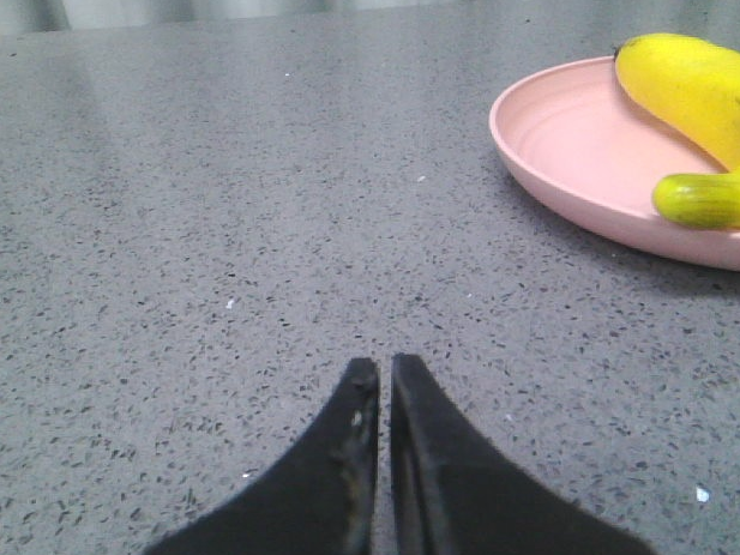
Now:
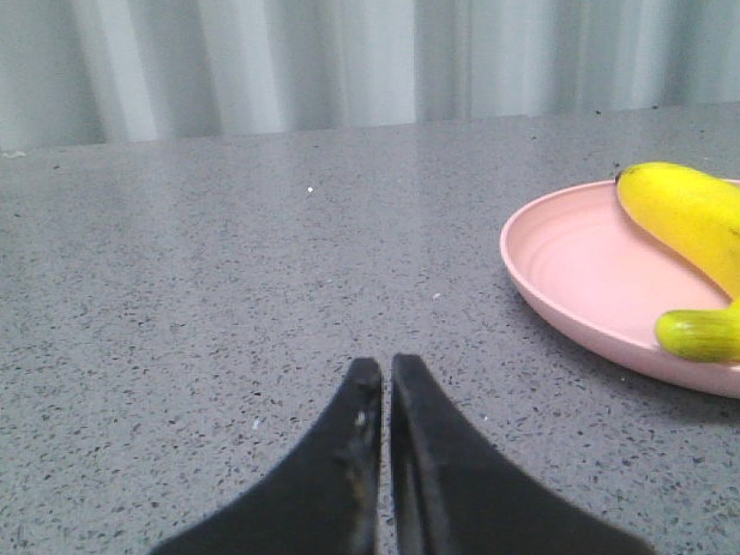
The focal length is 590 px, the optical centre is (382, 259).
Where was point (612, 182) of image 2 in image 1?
[610, 58]
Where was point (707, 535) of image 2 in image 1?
[695, 400]
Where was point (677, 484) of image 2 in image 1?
[665, 354]
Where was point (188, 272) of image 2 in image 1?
[157, 158]
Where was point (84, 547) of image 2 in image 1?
[50, 422]
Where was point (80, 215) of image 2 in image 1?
[40, 101]
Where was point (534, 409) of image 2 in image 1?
[520, 285]
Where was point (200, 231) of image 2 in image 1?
[169, 117]
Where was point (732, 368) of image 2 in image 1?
[731, 235]
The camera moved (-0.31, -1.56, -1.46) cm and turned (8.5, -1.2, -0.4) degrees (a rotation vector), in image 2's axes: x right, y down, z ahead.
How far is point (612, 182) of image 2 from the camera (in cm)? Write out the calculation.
In image 1: (610, 58)
Lens distortion: small
Without the rotation = (610, 58) rotated by (-8.5, 1.2, 0.4) degrees = (616, 152)
Disparity in y = 152 - 182 = -30 px
Pixels from centre = 152 - 259 = -107 px
Depth = (focal length * move down - pixels from centre * move ahead) / disparity = (590 * (-1.56) - (-107) * (-1.46)) / (-30) = (-920.4 - 156.22) / (-30) = -1076.62 / (-30) = 35.9 cm
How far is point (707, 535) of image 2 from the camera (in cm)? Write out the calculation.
In image 1: (695, 400)
Lens distortion: small
Without the rotation = (695, 400) rotated by (-8.5, 1.2, 0.4) degrees = (726, 501)
Disparity in y = 501 - 535 = -34 px
Pixels from centre = 501 - 259 = 242 px
Depth = (focal length * move down - pixels from centre * move ahead) / disparity = (590 * (-1.56) - 242 * (-1.46)) / (-34) = (-920.4 - (-353.32)) / (-34) = -567.08 / (-34) = 16.7 cm
